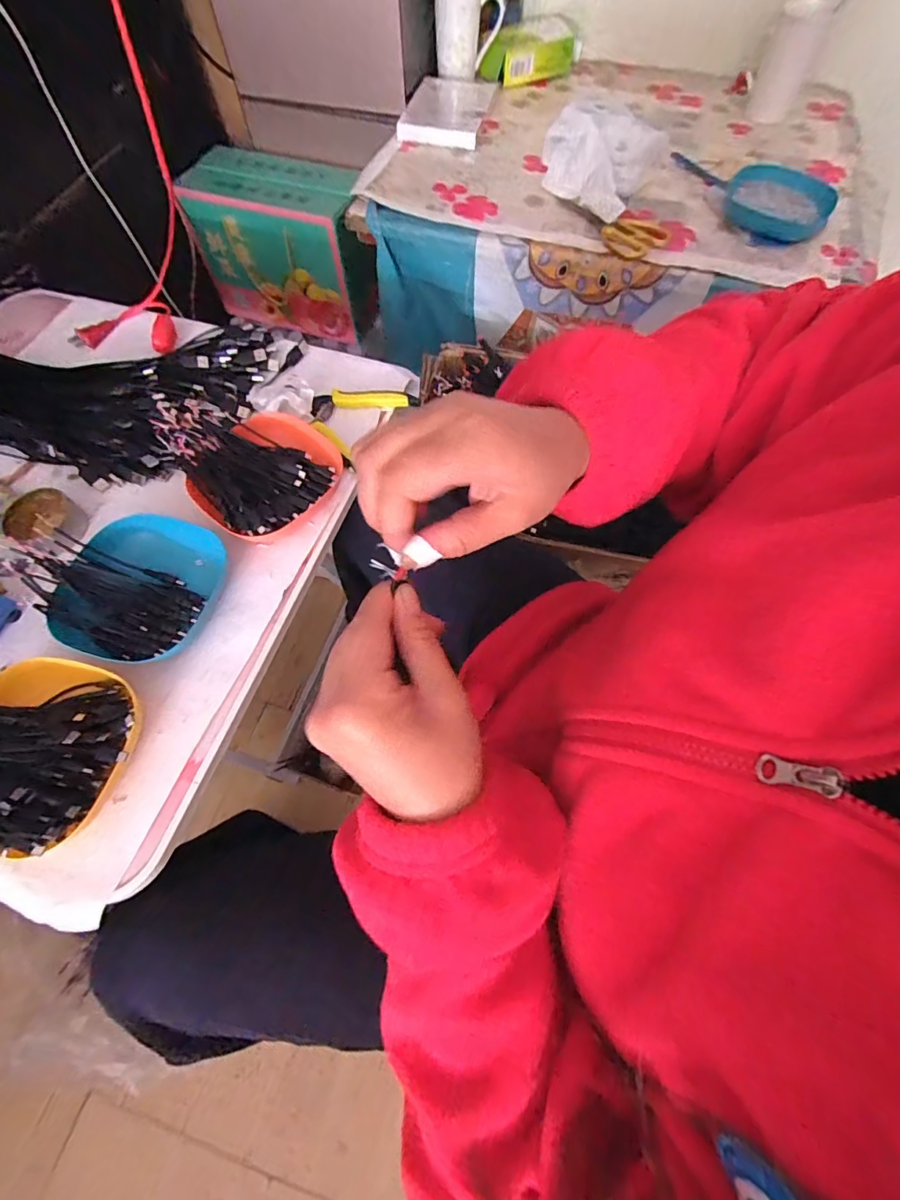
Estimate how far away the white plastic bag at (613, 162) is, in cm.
66.6
